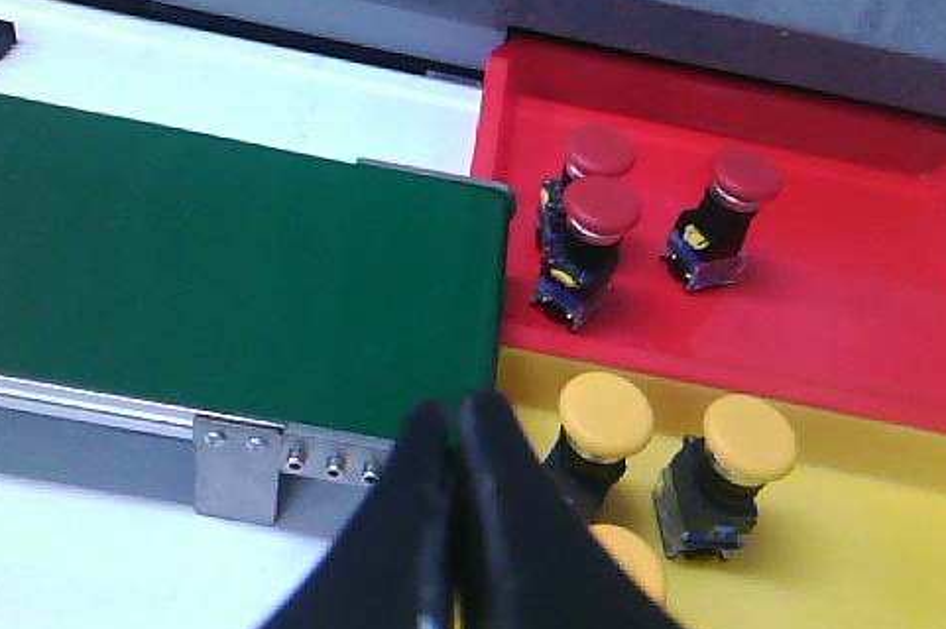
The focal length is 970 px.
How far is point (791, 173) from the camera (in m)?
0.63
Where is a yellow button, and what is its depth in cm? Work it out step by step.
Position in the image: (606, 413)
Edge pixels: (585, 374), (626, 457)
Size in the image = sqrt((626 - 585)^2 + (457 - 374)^2) = 93 px
True size ≈ 3.6 cm
Depth = focal length * true size / size in the image = 970 * 3.6 / 93 = 37.5 cm
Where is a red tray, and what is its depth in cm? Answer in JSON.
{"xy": [889, 301], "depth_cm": 55.8}
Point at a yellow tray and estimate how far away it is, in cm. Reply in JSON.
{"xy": [913, 567], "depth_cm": 43.7}
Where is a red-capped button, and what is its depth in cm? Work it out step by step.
Position in the image: (598, 152)
Edge pixels: (567, 150), (634, 150)
Size in the image = 634 - 567 = 67 px
True size ≈ 3.5 cm
Depth = focal length * true size / size in the image = 970 * 3.5 / 67 = 50.7 cm
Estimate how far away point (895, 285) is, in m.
0.57
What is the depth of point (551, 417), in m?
0.46
